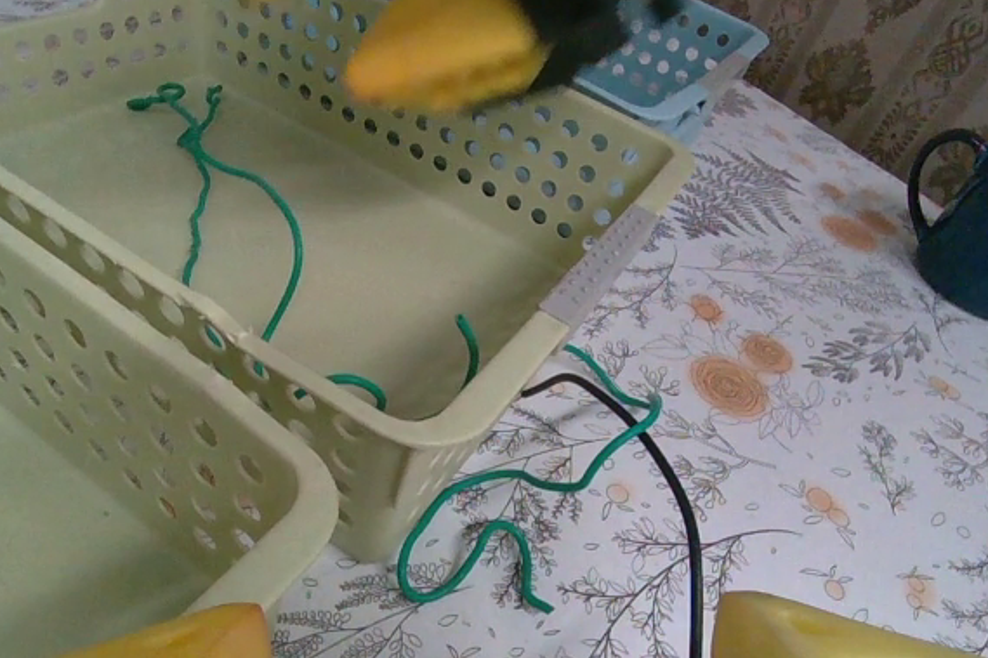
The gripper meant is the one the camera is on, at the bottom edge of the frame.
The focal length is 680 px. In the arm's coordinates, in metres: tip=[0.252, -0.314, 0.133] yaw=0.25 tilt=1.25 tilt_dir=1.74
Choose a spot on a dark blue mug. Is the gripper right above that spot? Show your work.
Dark blue mug: at (971, 257)
Where the gripper would land: below the image
Error right in the image ≈ 0.322 m
Error up in the image ≈ 0.301 m
Image right, in the arm's axes = (cos(yaw), sin(yaw)) = (cos(0.25), sin(0.25)) = (0.969, 0.247)
Image up, in the arm's axes = (-sin(yaw), cos(yaw)) = (-0.247, 0.969)
Move = error right × image right + error up × image up = 0.322 × (0.969, 0.247) + 0.301 × (-0.247, 0.969) = (0.238, 0.371) m
New position = tip + move = (0.252, -0.314) + (0.238, 0.371) = (0.490, 0.057) m
Length of the move = √(0.238² + 0.371²) = 0.441 m
Lined up (within 0.02 m)? 0.441 ≥ 0.02, so no
